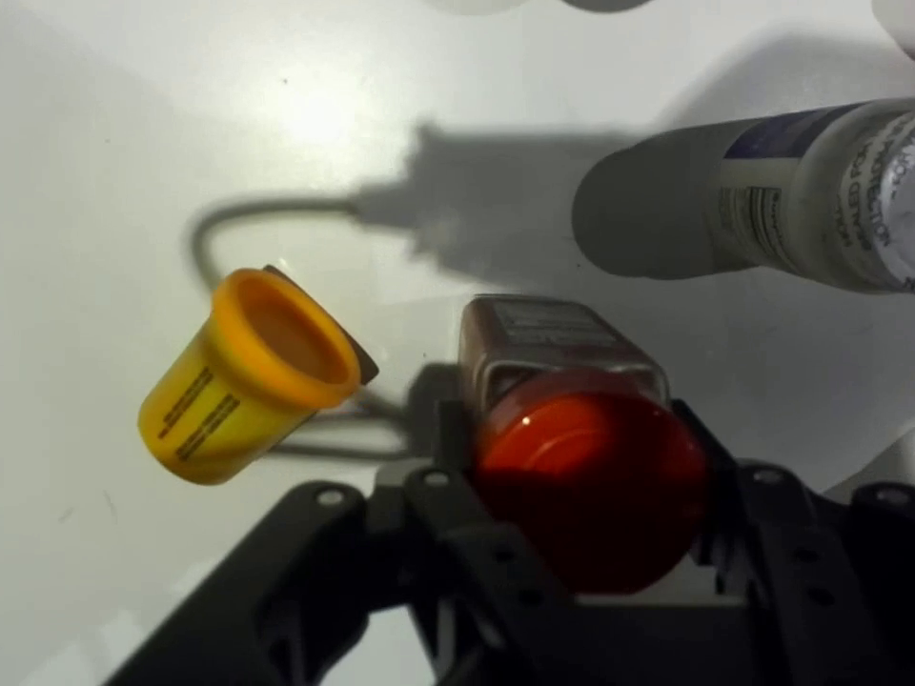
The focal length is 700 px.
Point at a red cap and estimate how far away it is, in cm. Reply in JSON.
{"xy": [589, 474], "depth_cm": 13.2}
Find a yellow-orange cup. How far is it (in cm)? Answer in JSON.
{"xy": [263, 370], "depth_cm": 18.9}
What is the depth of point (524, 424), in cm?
13.2
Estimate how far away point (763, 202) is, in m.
0.18
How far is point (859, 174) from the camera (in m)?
0.15
